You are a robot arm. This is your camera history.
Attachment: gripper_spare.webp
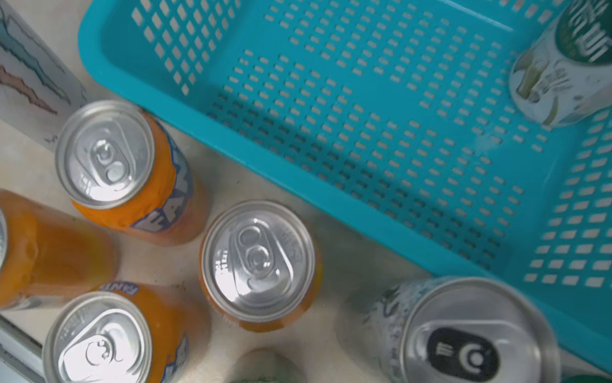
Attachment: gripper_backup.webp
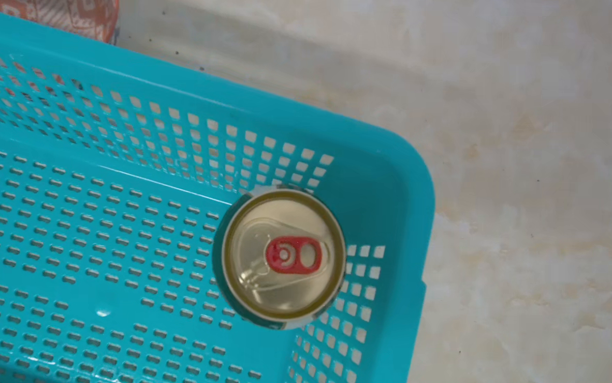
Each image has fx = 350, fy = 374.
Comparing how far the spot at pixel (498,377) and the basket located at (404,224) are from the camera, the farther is the spot at pixel (498,377).
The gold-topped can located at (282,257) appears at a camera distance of 6 inches.
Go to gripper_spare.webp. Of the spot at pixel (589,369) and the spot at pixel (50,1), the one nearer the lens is the spot at pixel (589,369).
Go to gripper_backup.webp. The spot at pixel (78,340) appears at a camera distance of 9 inches.
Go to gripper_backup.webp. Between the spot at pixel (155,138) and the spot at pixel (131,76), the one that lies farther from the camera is the spot at pixel (155,138).
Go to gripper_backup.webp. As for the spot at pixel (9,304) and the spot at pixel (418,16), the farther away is the spot at pixel (418,16).
